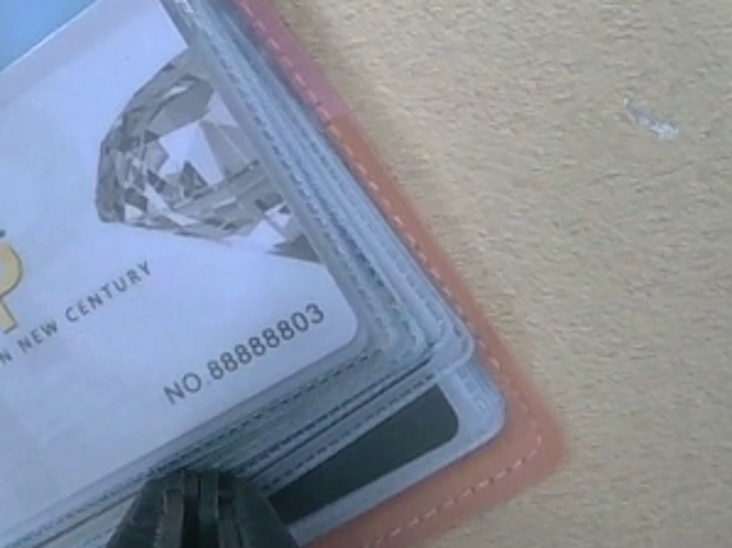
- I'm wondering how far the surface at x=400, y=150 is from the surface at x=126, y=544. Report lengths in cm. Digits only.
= 6.9
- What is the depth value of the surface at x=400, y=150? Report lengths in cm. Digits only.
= 15.1
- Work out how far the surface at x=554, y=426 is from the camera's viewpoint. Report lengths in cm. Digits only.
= 15.7
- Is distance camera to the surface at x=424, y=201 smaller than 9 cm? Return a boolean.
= false
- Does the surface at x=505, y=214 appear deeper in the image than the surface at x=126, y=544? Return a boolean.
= true
